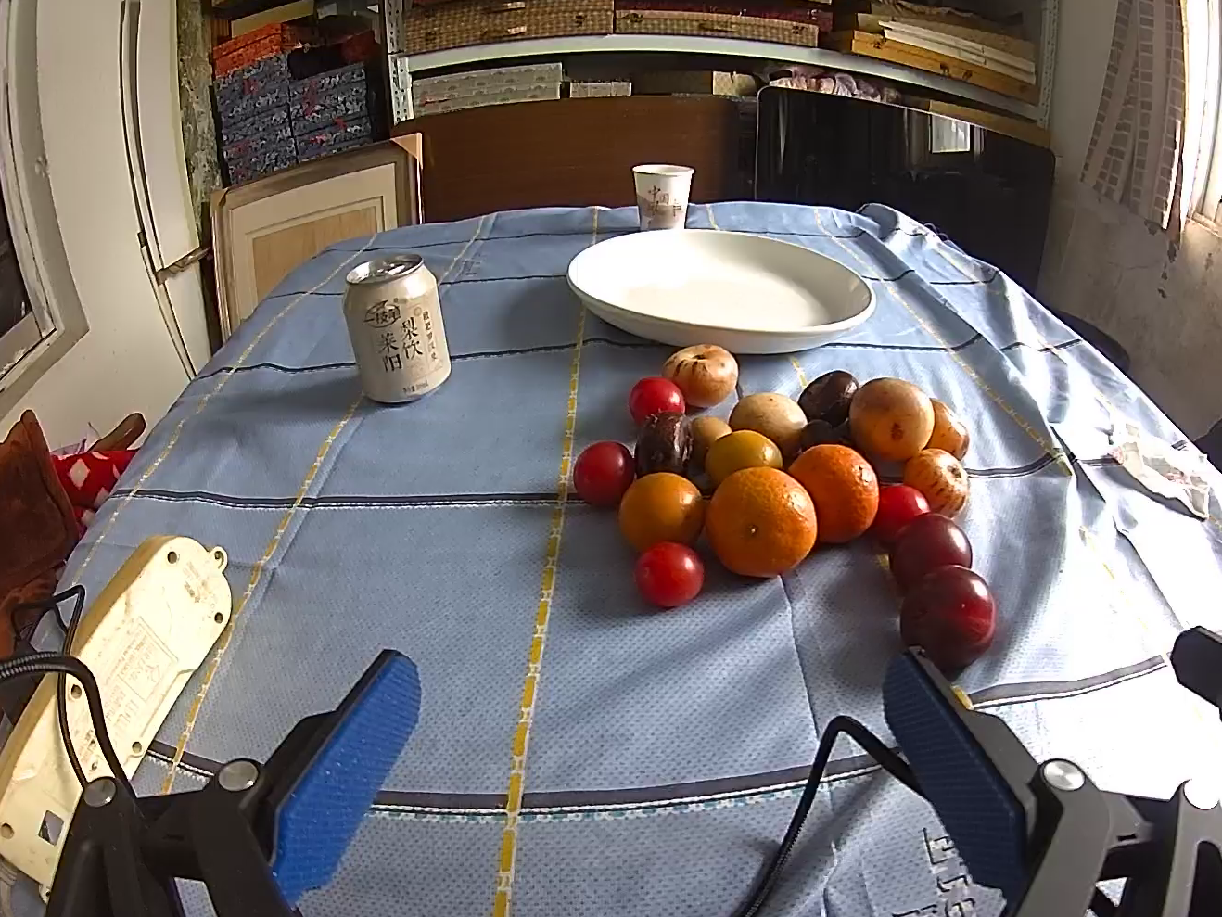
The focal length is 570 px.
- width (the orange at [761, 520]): 4.7cm
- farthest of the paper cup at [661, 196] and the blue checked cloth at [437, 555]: the paper cup
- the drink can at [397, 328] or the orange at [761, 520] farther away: the drink can
